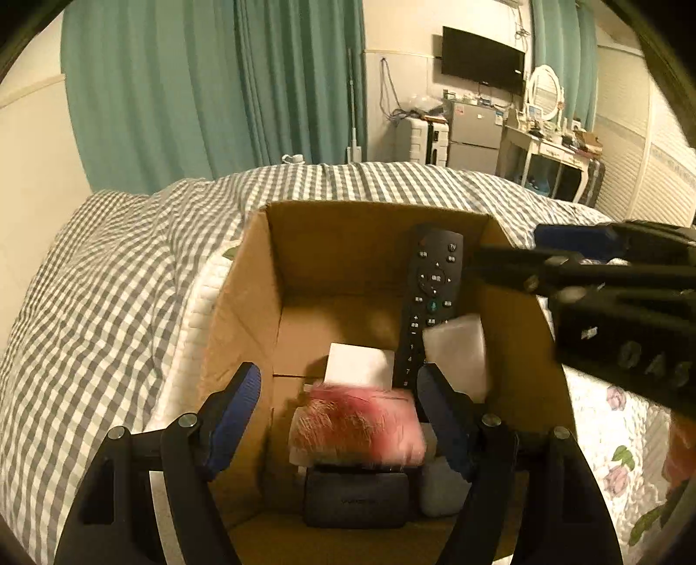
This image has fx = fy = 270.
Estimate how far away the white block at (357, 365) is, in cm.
20.4
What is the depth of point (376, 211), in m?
0.188
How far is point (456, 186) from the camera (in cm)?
40.1
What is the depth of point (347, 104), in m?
1.670
